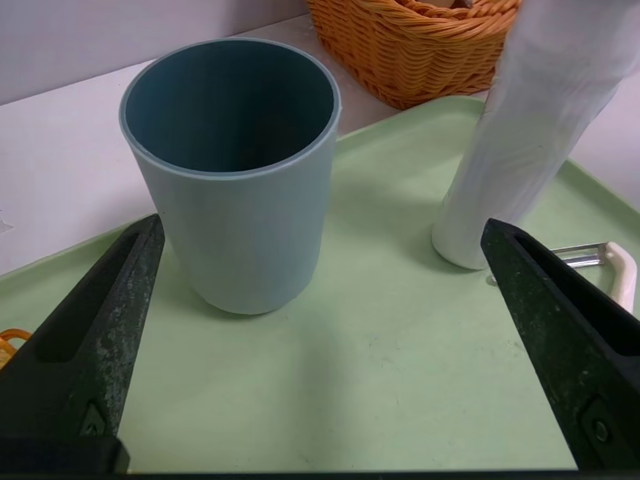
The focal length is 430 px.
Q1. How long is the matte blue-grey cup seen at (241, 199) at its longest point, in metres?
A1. Measured along its longest side, the matte blue-grey cup seen at (241, 199) is about 0.113 m.

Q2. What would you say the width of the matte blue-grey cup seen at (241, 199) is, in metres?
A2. The true width of the matte blue-grey cup seen at (241, 199) is 0.066 m.

